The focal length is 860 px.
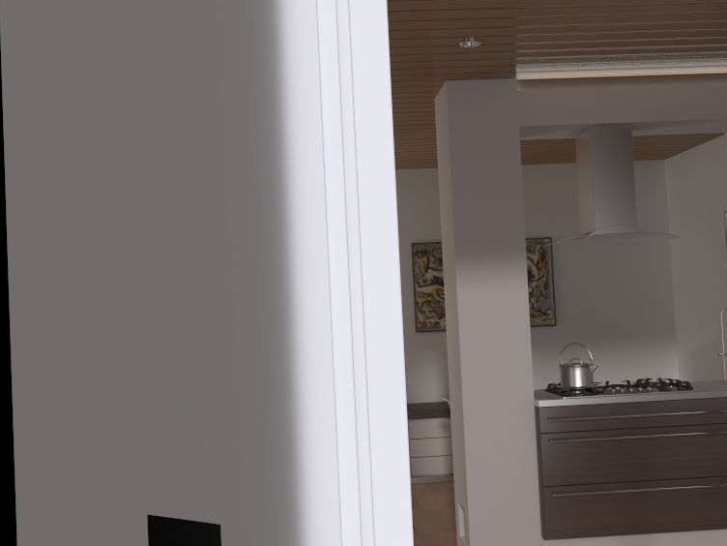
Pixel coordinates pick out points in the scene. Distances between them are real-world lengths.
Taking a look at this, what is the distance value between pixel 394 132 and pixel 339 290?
4.97 metres

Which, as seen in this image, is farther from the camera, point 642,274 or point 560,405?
point 642,274

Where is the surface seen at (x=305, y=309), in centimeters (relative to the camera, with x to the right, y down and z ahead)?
(-9, 5, 126)

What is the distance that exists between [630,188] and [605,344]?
10.4 ft

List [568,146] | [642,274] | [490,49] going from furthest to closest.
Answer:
[642,274] > [568,146] > [490,49]

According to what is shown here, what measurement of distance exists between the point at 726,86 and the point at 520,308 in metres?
1.74

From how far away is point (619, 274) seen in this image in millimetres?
7875

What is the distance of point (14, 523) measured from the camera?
1210 millimetres

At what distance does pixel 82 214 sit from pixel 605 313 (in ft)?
23.3

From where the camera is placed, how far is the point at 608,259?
7.87 metres

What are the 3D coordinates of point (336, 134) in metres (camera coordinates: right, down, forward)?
(-0.04, -0.21, 1.28)

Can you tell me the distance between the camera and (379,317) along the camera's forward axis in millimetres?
1297

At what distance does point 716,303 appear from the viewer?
23.3ft

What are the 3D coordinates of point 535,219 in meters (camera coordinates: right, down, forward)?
(1.56, -0.49, 7.84)

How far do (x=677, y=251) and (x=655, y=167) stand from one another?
0.80m

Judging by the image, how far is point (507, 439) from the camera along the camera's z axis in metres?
4.75

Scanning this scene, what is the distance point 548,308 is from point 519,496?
3.28m

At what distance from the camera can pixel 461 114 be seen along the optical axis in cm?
482

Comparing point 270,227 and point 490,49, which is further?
point 490,49

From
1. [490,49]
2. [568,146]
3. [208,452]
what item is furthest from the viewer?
[568,146]

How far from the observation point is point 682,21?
402 centimetres

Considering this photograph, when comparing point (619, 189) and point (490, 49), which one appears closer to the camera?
point (490, 49)

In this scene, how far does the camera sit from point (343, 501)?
49.4 inches
